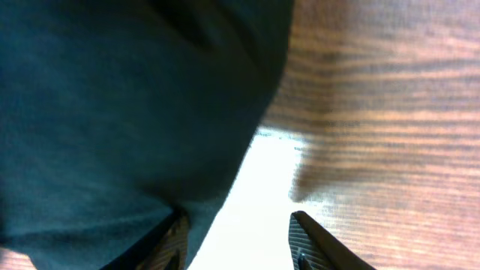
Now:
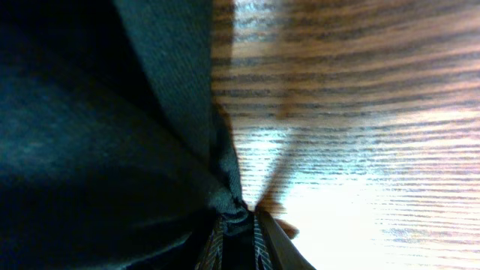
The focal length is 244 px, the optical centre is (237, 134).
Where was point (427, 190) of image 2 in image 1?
[362, 219]
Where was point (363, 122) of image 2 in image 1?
[325, 164]
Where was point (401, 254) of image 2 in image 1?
out of view
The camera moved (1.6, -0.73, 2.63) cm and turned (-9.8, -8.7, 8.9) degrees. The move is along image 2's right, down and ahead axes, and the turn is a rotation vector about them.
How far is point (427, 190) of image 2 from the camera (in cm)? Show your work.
In image 1: (362, 219)
Lens distortion: small
With the camera's turn undone = (362, 219) rotated by (9.8, 8.7, -8.9) degrees = (416, 156)
Parallax in y = 156 − 190 = -34 px
Pixels from centre = 156 − 134 = 22 px
Depth = (focal length × move down − pixels from centre × move ahead) / parallax = (244 × (-0.73) − 22 × 2.63) / (-34) = (-178.12 − 57.86) / (-34) = -235.98 / (-34) = 6.9 cm
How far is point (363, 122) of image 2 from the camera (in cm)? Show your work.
In image 1: (325, 164)
Lens distortion: small
With the camera's turn undone = (325, 164) rotated by (9.8, 8.7, -8.9) degrees = (370, 105)
Parallax in y = 105 − 122 = -17 px
Pixels from centre = 105 − 134 = -29 px
Depth = (focal length × move down − pixels from centre × move ahead) / parallax = (244 × (-0.73) − (-29) × 2.63) / (-17) = (-178.12 − (-76.27)) / (-17) = -101.85 / (-17) = 6.0 cm
